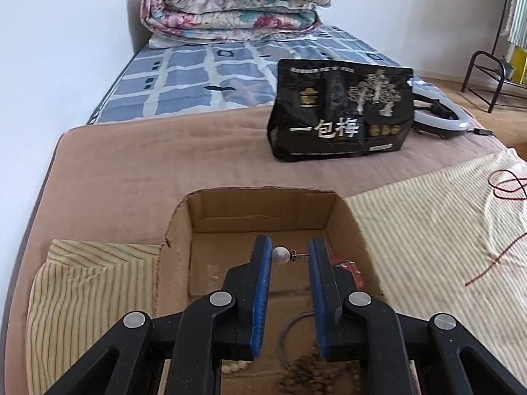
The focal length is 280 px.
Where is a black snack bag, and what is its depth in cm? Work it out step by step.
Position in the image: (341, 116)
Edges: (340, 60), (340, 157)
Span in the image = 157 - 60 = 97 px
True span ~ 14.8 cm
Distance from the camera = focal length * true span / span in the image = 280 * 14.8 / 97 = 42.7 cm
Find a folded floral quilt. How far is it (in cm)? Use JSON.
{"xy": [232, 2], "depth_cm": 90.3}
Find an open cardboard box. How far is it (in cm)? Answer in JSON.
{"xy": [259, 205], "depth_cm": 29.1}
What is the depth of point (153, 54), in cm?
87.8
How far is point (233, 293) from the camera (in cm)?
8.5
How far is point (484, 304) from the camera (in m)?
0.248
